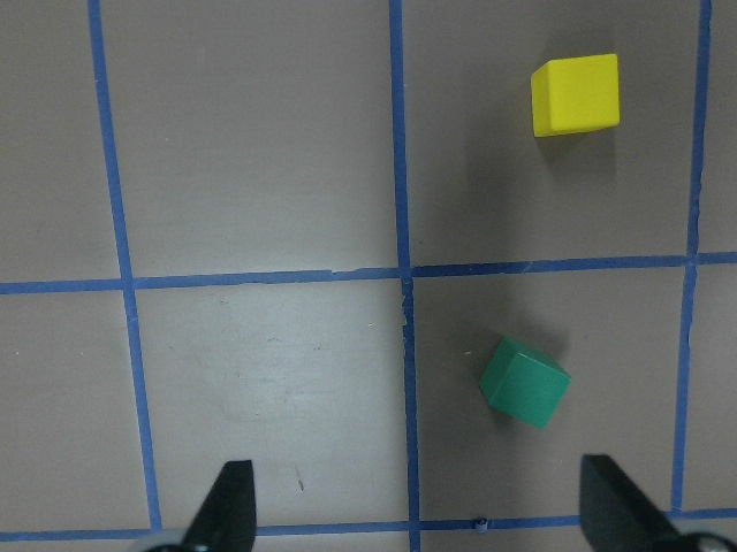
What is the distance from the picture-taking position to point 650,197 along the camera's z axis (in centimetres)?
44.2

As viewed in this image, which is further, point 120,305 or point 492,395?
point 120,305

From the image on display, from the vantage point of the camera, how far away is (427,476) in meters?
0.487

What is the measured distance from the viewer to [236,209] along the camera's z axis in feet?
1.471

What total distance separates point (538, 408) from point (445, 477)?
122 millimetres

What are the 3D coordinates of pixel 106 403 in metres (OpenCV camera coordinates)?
(-0.238, 0.112, 0.479)

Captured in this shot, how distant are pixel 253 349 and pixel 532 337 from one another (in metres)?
0.243

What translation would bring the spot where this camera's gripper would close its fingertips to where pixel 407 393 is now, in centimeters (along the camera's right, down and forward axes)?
(1.9, 4.5, 31.4)

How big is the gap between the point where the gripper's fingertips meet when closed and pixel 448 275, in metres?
0.306

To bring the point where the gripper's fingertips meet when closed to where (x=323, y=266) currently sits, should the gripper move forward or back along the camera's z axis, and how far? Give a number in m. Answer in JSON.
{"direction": "forward", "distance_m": 0.295}

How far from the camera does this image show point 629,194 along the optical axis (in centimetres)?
44.2

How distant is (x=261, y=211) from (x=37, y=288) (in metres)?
0.208

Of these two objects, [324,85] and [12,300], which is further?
[12,300]

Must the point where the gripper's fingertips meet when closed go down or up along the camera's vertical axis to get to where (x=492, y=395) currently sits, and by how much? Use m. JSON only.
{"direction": "down", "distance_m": 0.035}

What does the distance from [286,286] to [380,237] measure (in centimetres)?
9.2

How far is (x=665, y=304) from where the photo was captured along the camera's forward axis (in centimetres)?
45.7

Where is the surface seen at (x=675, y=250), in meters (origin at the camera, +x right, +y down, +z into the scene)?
(0.256, -0.024, 0.450)

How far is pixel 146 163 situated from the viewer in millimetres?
443

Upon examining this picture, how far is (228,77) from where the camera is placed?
43.0cm

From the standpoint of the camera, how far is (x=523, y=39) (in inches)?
16.65

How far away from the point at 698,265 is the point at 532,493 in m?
0.249

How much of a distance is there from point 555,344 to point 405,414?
0.145 m

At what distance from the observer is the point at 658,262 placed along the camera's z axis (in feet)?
1.480

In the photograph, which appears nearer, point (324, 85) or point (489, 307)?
point (324, 85)

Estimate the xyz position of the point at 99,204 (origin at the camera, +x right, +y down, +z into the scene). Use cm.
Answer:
(-22.9, -6.2, 44.9)
